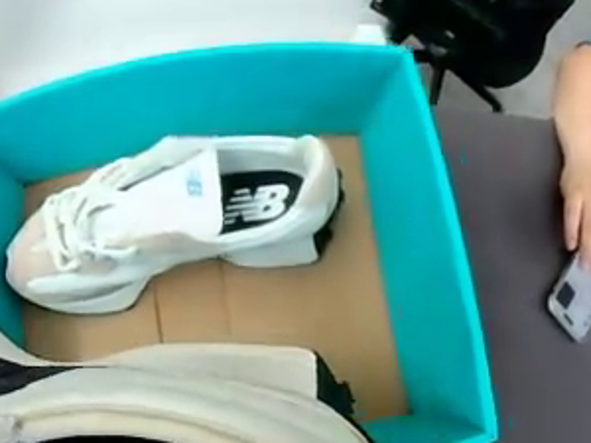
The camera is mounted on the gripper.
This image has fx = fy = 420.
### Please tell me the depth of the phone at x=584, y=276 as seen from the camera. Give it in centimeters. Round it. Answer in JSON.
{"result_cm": 40}

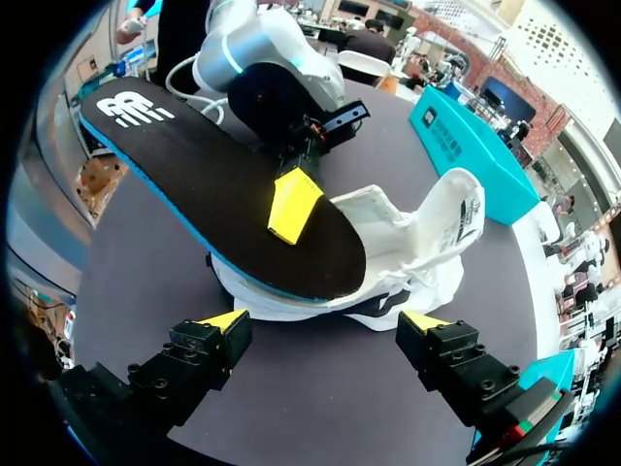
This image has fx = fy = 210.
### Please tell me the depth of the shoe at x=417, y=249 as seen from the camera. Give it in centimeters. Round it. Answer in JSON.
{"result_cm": 16}

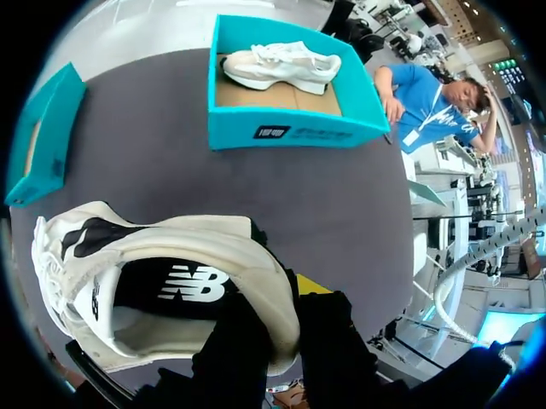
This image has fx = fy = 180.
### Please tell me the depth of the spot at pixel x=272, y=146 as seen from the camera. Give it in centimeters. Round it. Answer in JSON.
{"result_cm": 36}

